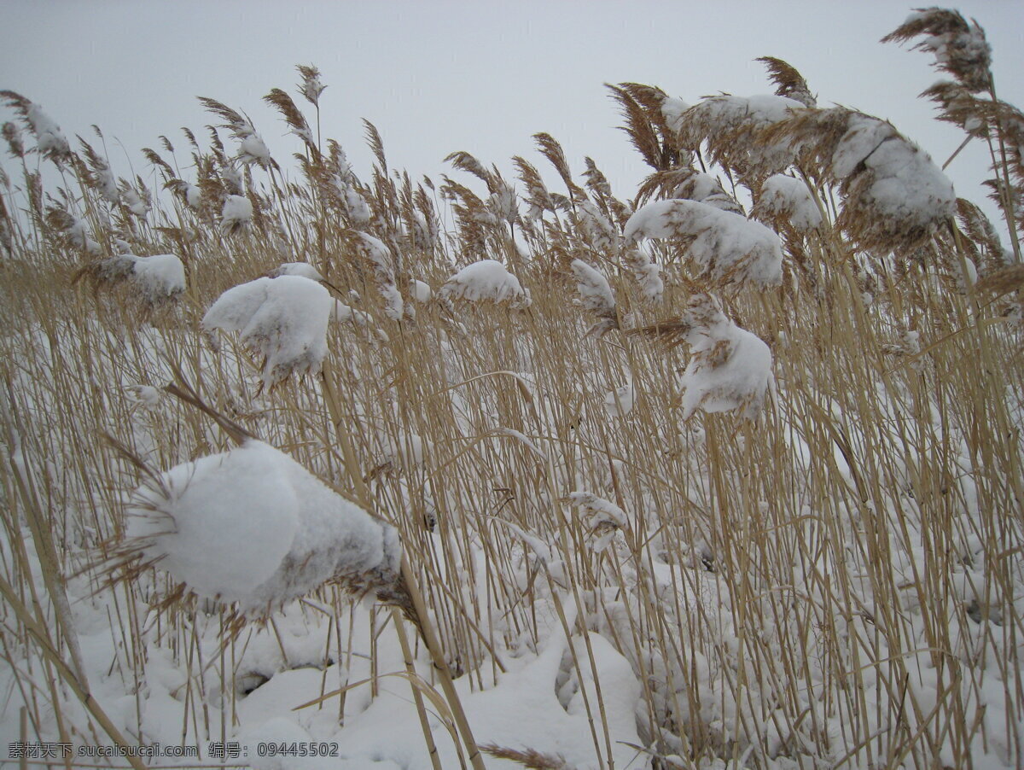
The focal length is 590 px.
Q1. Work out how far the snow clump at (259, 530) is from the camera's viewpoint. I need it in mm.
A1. 440 millimeters

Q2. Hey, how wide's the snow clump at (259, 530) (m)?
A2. 0.126 meters

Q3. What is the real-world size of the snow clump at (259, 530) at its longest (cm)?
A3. 21.0 centimeters

